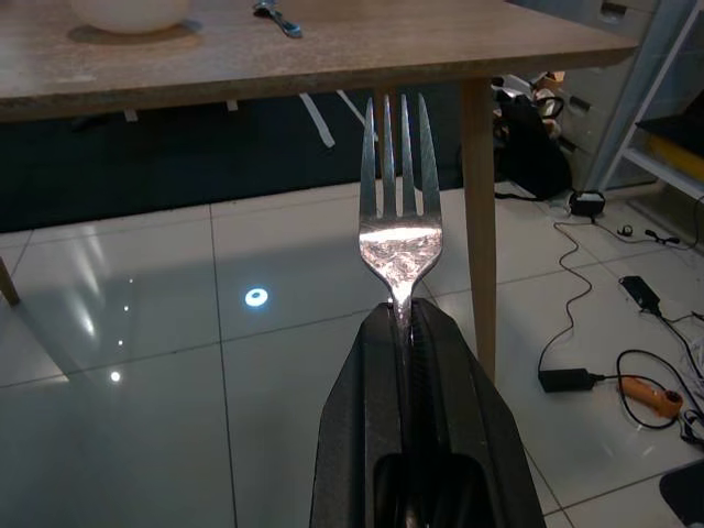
Distance from camera: which is greater, the spot at <558, 463> or the spot at <675, 321>?
The spot at <675, 321>, it's more distant.

Depth reading at the spot at <565, 273>?
I'd estimate 1.313 metres.

Based on this photo, what's the distance between the spot at <675, 321> and the spot at <565, 273>?
It comes to 0.294 metres.

what is distance of the spot at <579, 320> to the camera
Estimated at 1.175 metres.

Which is nearer in depth, the spot at <52, 35> or the spot at <142, 439>?
Pretty sure it's the spot at <52, 35>.

